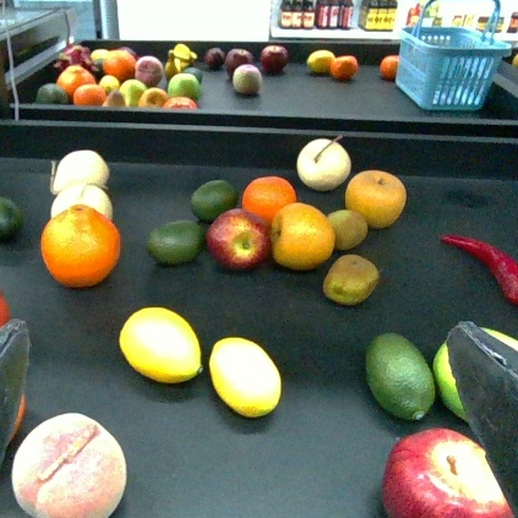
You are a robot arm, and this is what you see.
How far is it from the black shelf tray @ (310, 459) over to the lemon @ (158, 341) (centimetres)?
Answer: 17.5 centimetres
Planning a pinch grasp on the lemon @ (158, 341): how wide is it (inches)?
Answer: 3.2 inches
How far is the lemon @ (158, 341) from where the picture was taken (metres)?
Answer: 0.486 metres
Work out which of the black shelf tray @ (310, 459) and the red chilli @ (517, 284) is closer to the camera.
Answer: The black shelf tray
